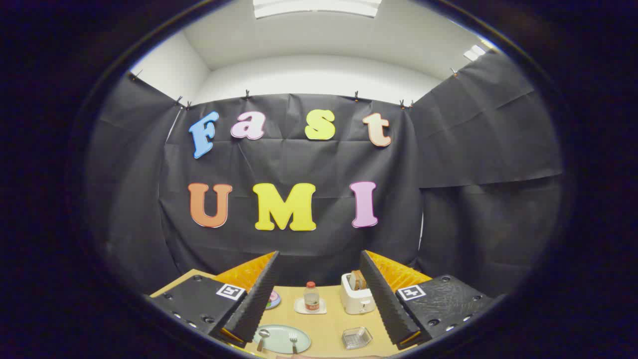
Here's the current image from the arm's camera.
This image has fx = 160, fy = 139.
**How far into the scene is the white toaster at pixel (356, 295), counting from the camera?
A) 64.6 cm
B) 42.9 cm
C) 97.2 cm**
B

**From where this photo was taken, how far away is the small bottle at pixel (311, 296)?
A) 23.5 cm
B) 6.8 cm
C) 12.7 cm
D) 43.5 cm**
D

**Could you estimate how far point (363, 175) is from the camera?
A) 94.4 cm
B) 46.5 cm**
A

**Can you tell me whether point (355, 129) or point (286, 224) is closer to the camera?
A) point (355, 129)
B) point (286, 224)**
B

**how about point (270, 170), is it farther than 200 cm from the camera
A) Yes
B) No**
B

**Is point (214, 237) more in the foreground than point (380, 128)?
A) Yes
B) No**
A

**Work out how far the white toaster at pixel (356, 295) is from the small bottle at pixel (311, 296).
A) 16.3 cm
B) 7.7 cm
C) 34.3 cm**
A

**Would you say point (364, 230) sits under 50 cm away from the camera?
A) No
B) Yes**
A

